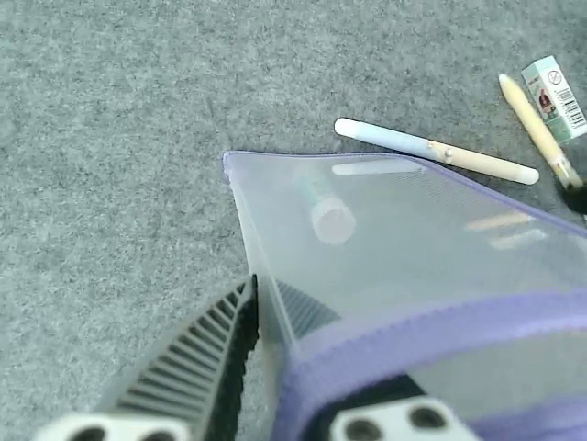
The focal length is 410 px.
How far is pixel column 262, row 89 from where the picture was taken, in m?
About 0.281 m.
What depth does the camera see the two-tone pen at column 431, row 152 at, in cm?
About 27.9 cm.
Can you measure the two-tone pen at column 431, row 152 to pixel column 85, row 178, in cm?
About 22.5 cm.
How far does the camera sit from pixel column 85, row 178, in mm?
About 262 mm.
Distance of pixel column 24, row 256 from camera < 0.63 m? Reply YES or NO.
YES.
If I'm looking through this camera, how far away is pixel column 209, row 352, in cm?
About 9.8 cm.
